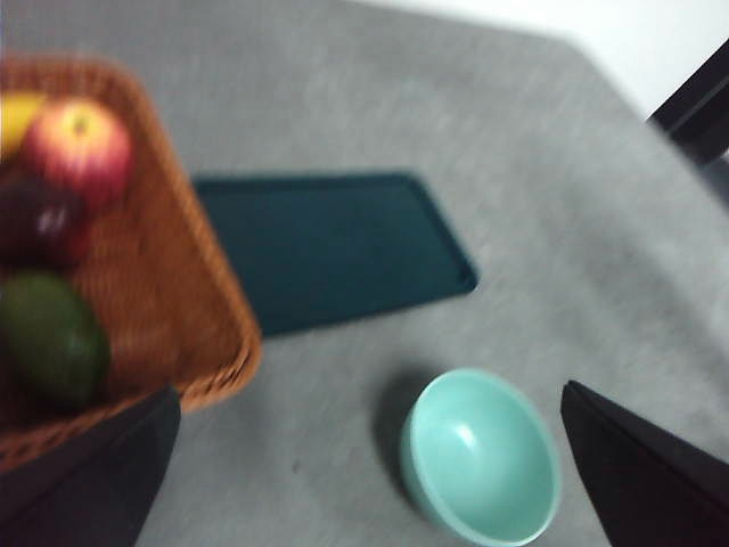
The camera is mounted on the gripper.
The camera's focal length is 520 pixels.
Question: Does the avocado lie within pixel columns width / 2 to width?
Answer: no

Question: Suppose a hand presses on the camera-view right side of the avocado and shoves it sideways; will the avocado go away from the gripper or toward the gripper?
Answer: away from the gripper

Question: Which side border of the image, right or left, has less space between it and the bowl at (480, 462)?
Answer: right

